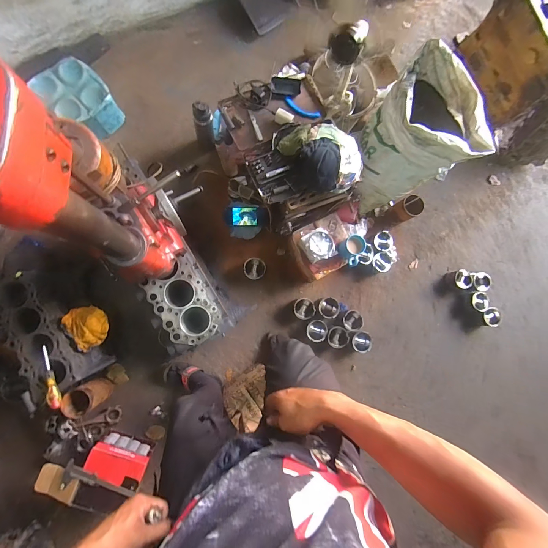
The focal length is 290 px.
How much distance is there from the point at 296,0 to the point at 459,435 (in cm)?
226.8

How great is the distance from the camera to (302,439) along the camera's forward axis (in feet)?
1.541

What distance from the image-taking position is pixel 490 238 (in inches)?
59.72

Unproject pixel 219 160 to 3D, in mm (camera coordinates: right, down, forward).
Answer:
(-246, -513, 1298)

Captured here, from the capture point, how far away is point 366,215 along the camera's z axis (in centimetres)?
139.6

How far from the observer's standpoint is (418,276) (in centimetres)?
145.2

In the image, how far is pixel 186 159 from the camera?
1.291 m

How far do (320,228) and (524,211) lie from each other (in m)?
1.308

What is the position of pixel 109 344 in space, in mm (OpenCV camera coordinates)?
(-679, 292, 1184)

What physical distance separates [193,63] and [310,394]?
5.172 feet

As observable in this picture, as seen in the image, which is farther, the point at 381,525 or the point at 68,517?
the point at 68,517

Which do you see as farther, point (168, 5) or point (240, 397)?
point (168, 5)

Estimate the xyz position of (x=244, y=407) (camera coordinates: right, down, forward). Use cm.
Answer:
(-11.2, 50.1, 108.0)

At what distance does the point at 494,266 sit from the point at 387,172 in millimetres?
842

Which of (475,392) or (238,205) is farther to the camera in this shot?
(475,392)

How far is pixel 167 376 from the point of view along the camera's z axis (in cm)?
118.6

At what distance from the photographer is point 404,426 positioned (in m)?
0.377

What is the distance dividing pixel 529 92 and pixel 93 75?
1.958 m

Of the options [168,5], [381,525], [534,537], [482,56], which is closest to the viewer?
[534,537]

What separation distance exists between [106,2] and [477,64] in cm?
183.2

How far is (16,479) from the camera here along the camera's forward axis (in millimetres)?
1156

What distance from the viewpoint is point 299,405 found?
1.421ft

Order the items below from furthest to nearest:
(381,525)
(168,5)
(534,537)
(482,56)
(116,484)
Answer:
(482,56) → (168,5) → (116,484) → (381,525) → (534,537)
